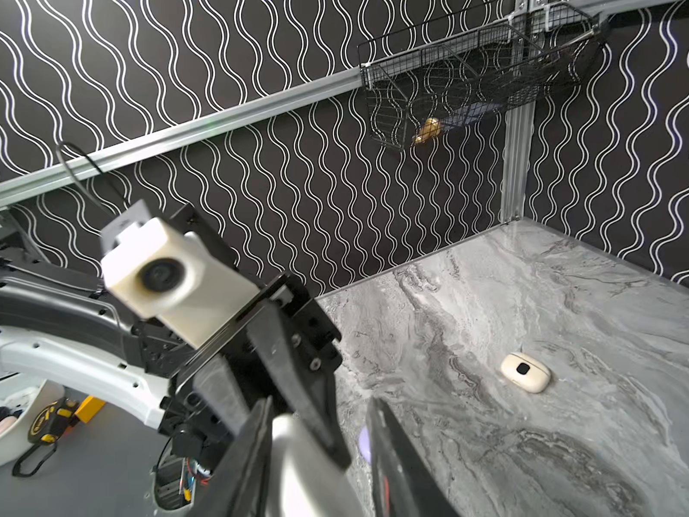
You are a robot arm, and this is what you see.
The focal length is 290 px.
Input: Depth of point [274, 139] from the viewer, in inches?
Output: 21
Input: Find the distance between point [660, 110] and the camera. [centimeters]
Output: 50
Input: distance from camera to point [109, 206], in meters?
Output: 0.48
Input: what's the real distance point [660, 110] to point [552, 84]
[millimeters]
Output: 177
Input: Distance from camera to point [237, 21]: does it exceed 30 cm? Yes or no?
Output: Yes.
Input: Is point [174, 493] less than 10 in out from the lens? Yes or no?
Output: No.
